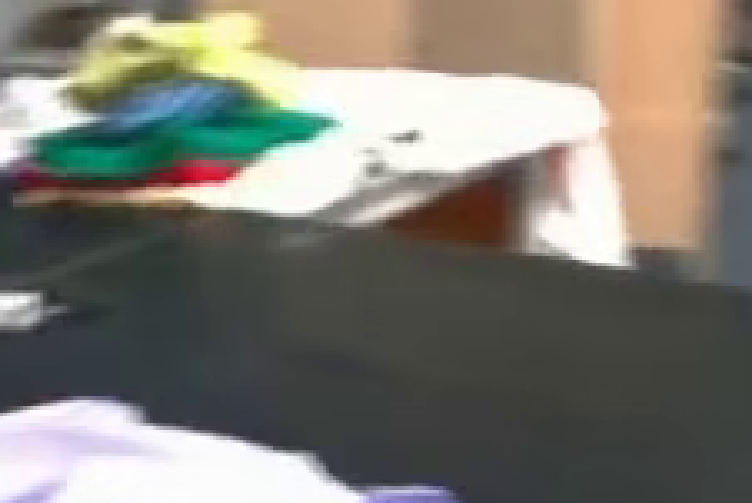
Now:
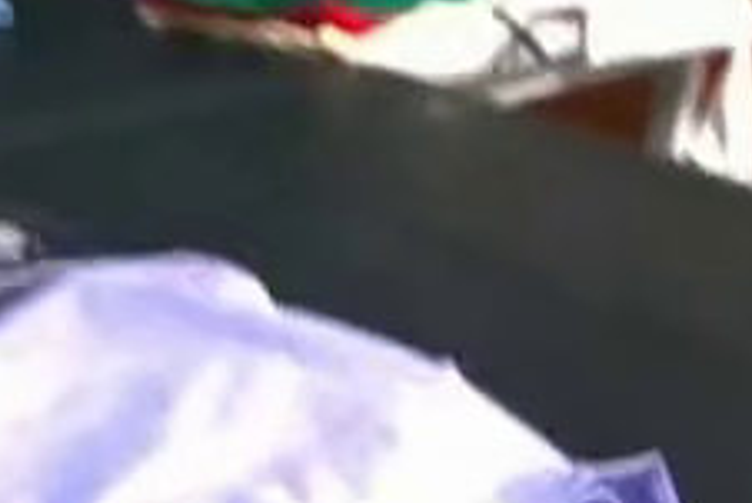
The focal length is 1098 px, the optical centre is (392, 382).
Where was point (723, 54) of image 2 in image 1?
[558, 149]
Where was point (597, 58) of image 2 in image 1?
[451, 167]
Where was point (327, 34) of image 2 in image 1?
[195, 188]
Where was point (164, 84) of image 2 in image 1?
[52, 256]
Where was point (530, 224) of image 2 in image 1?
[375, 325]
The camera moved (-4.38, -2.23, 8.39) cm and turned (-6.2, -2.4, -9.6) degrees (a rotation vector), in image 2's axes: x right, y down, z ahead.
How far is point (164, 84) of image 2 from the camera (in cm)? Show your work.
In image 1: (52, 256)
Lens distortion: small
Without the rotation = (52, 256) rotated by (6.2, 2.4, 9.6) degrees = (131, 84)
Disparity in x = 131 - 164 = -33 px
Pixels from centre = 131 - 392 = -261 px
Depth = (focal length × move right - pixels from centre × move ahead) / disparity = (1098 × (-4.38) - (-261) × 8.39) / (-33) = (-4809.24 - (-2189.79)) / (-33) = -2619.45 / (-33) = 79.4 cm
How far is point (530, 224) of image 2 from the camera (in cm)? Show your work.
In image 1: (375, 325)
Lens distortion: small
Without the rotation = (375, 325) rotated by (6.2, 2.4, 9.6) degrees = (441, 207)
Disparity in x = 441 - 530 = -89 px
Pixels from centre = 441 - 392 = 49 px
Depth = (focal length × move right - pixels from centre × move ahead) / disparity = (1098 × (-4.38) - 49 × 8.39) / (-89) = (-4809.24 - 411.11) / (-89) = -5220.35 / (-89) = 58.7 cm
